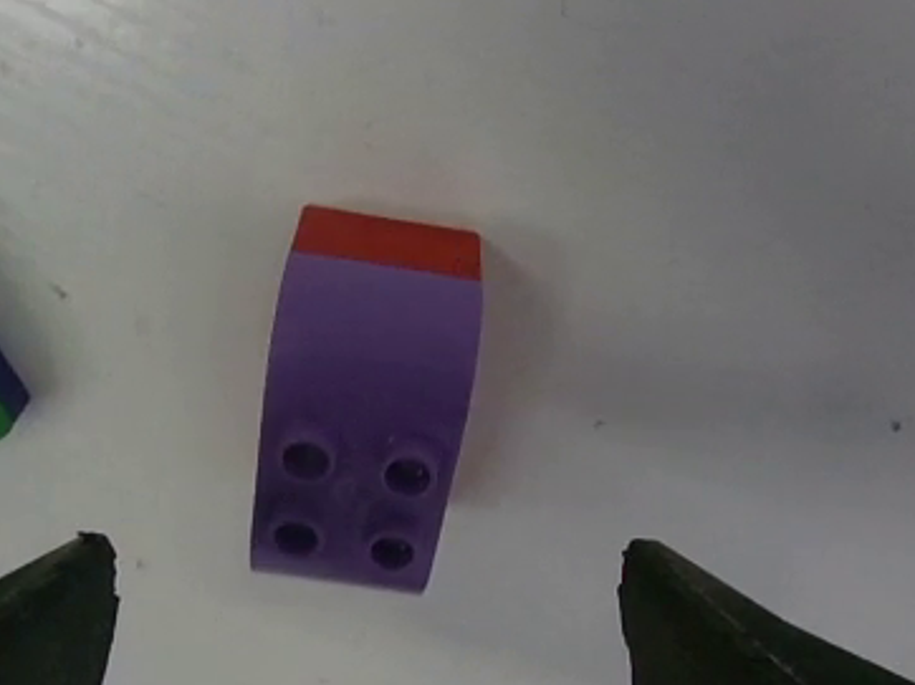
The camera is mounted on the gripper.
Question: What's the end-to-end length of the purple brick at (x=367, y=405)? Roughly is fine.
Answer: 2 inches

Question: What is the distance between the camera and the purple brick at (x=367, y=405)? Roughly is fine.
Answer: 6 inches

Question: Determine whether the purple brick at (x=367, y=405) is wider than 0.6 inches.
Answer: yes

